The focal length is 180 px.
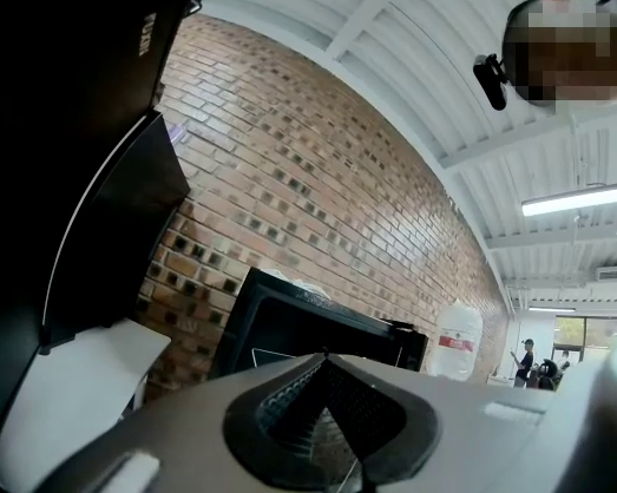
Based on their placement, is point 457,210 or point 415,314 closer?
point 415,314

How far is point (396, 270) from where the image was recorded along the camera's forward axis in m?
0.95

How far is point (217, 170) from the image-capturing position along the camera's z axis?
0.63 metres

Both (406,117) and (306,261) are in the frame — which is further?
(406,117)

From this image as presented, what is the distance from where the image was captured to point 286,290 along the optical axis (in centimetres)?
28.5

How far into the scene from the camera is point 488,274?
1887mm

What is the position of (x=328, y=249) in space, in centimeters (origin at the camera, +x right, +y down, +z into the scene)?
(8.8, 1.2, 77.8)

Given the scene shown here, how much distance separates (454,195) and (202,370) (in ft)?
7.78

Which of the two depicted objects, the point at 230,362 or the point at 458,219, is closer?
the point at 230,362

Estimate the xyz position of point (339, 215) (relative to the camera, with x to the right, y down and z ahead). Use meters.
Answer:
(0.143, -0.149, 0.828)

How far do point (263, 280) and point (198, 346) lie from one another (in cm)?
47.9

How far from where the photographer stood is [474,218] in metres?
1.99

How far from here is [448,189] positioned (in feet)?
4.77

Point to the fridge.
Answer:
(301, 326)

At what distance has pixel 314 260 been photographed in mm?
741

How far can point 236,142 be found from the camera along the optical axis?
676 millimetres

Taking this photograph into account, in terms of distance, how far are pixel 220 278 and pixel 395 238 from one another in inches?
36.42

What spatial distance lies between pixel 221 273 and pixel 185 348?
0.958 ft
